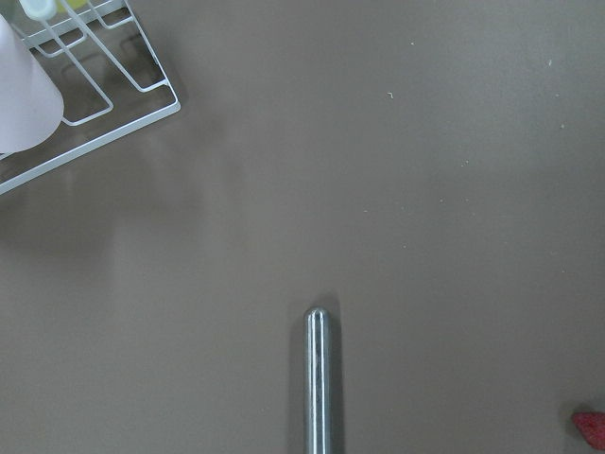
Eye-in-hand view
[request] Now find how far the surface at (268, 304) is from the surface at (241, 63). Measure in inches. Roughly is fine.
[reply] Around 9 inches, point to point.
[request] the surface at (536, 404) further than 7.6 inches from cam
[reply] Yes.
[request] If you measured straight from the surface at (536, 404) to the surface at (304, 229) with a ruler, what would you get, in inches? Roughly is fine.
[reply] 10 inches or so.
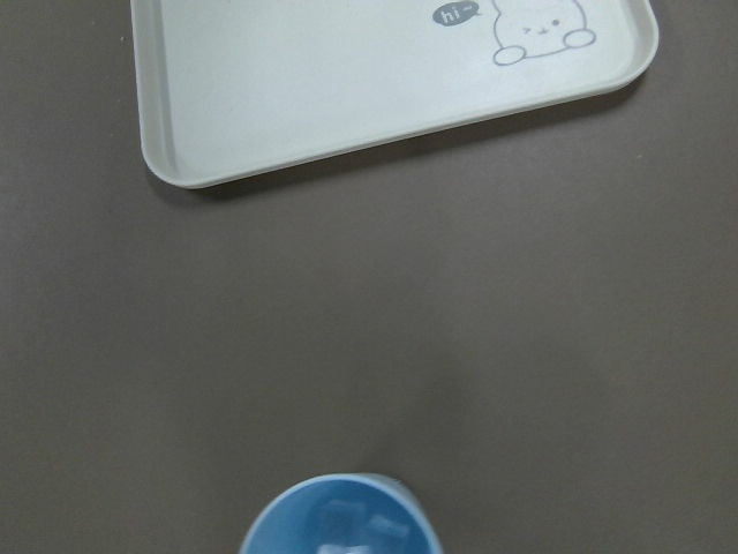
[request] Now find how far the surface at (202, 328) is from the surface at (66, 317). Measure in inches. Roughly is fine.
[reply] Around 3 inches, point to point.
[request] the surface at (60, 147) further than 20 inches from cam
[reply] No.
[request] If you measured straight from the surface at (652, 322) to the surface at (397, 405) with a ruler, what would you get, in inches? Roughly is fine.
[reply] 5 inches or so.
